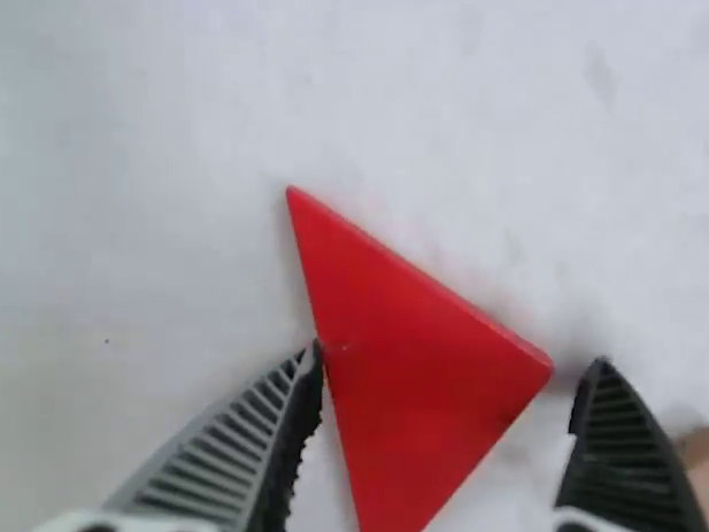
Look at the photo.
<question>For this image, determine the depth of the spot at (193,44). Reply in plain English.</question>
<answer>The camera is separated from the spot at (193,44) by 116 mm.</answer>
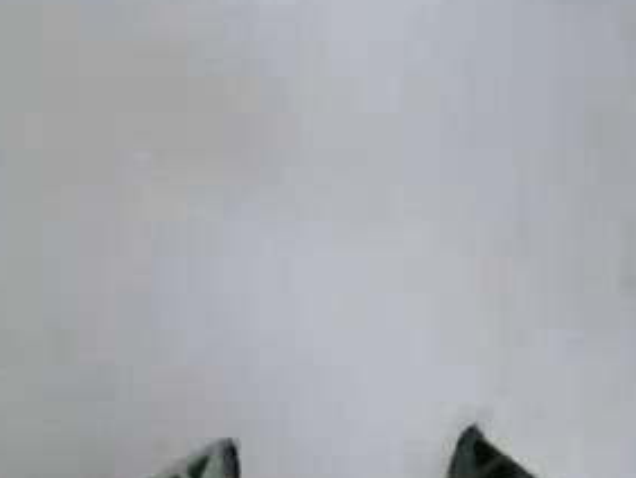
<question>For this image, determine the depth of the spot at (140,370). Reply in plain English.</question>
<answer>The camera is separated from the spot at (140,370) by 214 mm.</answer>
